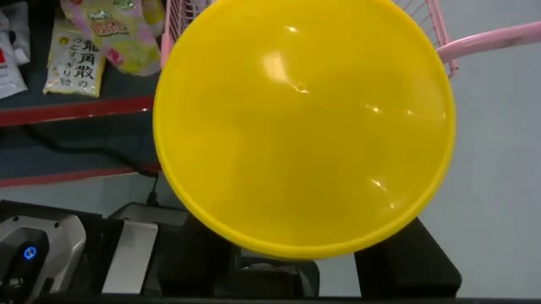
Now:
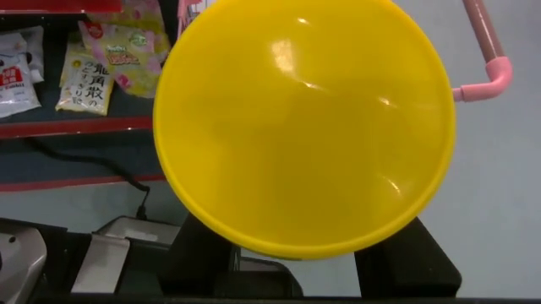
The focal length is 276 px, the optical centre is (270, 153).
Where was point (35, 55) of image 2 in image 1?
[20, 33]
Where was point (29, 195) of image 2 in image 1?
[36, 189]
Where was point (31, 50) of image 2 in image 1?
[15, 28]
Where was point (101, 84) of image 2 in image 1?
[91, 62]
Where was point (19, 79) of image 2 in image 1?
[2, 61]
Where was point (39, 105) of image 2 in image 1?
[25, 88]
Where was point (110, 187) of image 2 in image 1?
[117, 178]
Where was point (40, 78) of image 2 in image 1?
[26, 59]
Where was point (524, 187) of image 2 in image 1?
out of view
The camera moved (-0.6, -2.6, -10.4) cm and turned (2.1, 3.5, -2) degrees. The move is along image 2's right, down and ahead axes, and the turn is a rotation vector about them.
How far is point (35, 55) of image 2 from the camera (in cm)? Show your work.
Same point in image 1: (20, 33)
Lens distortion: small
Corrected for the turn = (20, 33) rotated by (-2.1, -3.5, 2) degrees = (-4, 29)
Parallax in x = -4 - 35 = -39 px
Pixels from centre = -4 - 270 = -274 px
Depth = (focal length * move right - pixels from centre * move ahead) / parallax = (276 * (-0.6) - (-274) * (-10.4)) / (-39) = (-165.6 - 2849.6) / (-39) = -3015.2 / (-39) = 77.3 cm
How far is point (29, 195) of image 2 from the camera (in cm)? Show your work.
Same point in image 1: (36, 189)
Lens distortion: small
Corrected for the turn = (36, 189) rotated by (-2.1, -3.5, 2) degrees = (3, 193)
Parallax in x = 3 - 29 = -26 px
Pixels from centre = 3 - 270 = -267 px
Depth = (focal length * move right - pixels from centre * move ahead) / parallax = (276 * (-0.6) - (-267) * (-10.4)) / (-26) = (-165.6 - 2776.8) / (-26) = -2942.4 / (-26) = 113.2 cm
